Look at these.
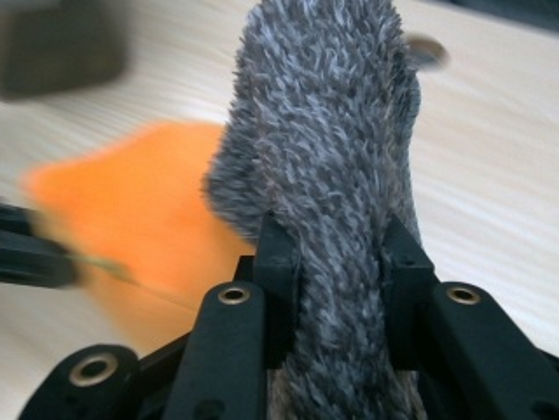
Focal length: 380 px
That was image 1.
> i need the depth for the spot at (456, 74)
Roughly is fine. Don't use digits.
thirty-four centimetres
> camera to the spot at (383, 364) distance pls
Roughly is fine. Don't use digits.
eight centimetres
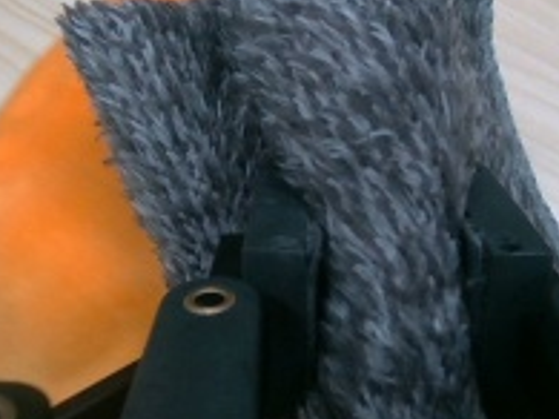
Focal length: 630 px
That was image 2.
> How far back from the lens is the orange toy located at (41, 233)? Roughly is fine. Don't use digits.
eleven centimetres
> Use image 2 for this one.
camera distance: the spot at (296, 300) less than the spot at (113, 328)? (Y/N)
Y
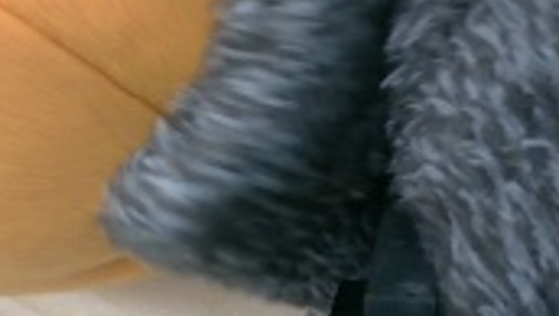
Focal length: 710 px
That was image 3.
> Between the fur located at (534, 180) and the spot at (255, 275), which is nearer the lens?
the fur located at (534, 180)
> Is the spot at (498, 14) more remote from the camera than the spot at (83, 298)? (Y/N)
N
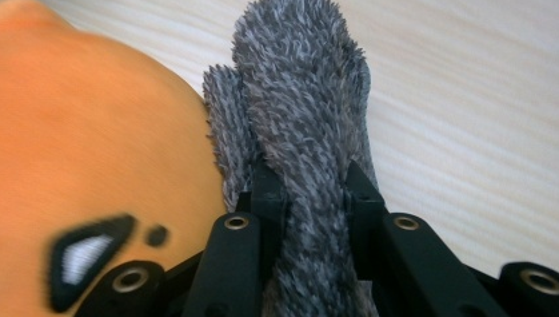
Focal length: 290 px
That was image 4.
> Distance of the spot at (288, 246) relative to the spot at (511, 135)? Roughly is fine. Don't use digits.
twenty centimetres
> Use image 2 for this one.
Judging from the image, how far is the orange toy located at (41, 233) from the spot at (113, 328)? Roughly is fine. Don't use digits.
two centimetres
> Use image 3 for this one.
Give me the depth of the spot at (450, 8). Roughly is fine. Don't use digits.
eight centimetres
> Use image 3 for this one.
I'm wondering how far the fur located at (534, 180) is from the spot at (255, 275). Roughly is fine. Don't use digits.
four centimetres
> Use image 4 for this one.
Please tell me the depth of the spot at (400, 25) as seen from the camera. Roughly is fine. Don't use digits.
twenty-three centimetres
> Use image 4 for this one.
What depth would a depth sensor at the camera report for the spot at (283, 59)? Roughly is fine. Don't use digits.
nine centimetres
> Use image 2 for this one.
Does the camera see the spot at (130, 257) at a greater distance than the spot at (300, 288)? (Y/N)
Y
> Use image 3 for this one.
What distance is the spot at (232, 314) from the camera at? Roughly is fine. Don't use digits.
fifteen centimetres
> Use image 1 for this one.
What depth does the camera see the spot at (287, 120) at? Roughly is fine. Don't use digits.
eight centimetres
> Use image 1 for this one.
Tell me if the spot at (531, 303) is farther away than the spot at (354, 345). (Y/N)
Y
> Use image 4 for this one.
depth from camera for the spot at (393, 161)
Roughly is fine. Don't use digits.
nineteen centimetres
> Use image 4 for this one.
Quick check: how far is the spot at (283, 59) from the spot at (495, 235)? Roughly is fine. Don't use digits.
seventeen centimetres
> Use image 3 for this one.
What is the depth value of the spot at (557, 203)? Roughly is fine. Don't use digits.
seven centimetres
